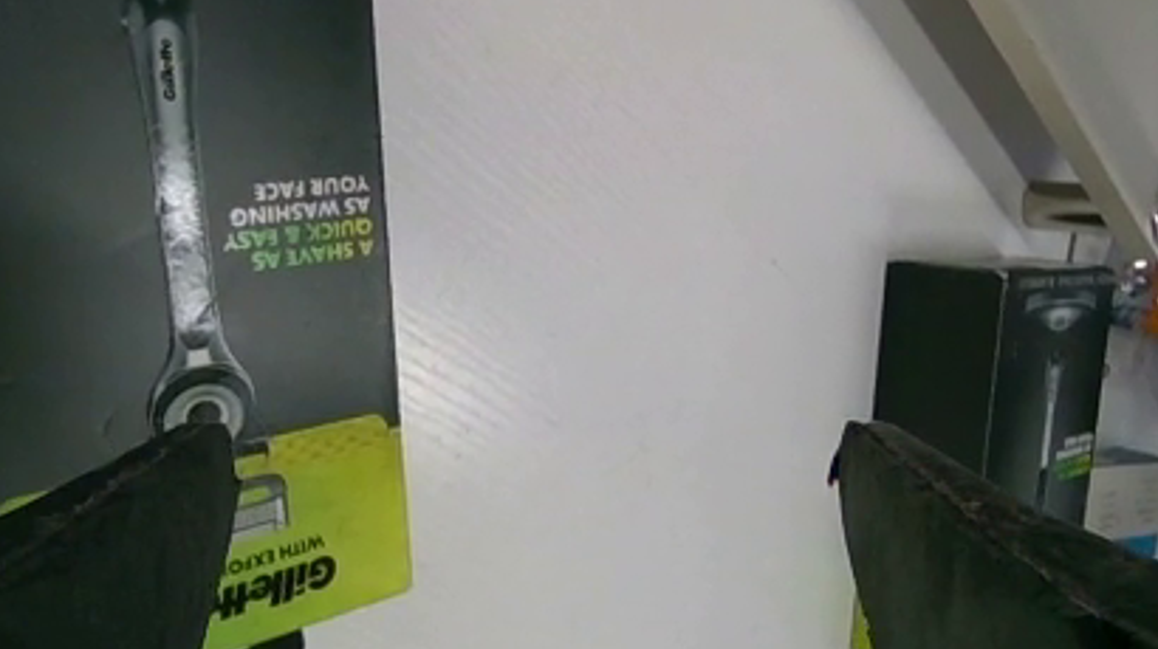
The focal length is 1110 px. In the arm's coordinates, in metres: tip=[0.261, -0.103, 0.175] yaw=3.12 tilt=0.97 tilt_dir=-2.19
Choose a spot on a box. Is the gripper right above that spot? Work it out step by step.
Box: at (987, 345)
Going straight down, the gripper lands at: (217, 348)
Error right in the picture ≈ 0.312 m
Error up in the picture ≈ -0.033 m
Picture right, in the arm's axes = (cos(yaw), sin(yaw)) = (cos(3.12), sin(3.12)) = (-1.000, 0.022)
Picture up, in the arm's axes = (-sin(yaw), cos(yaw)) = (-0.022, -1.000)
Move = error right × picture right + error up × picture up = 0.312 × (-1.000, 0.022) + (-0.033) × (-0.022, -1.000) = (-0.311, 0.040) m
Target = tip + move = (0.261, -0.103) + (-0.311, 0.040) = (-0.050, -0.063) m
Distance to move = √((-0.311)² + 0.040²) = 0.314 m
Lined up (within 0.02 m)? 0.314 ≥ 0.02, so no
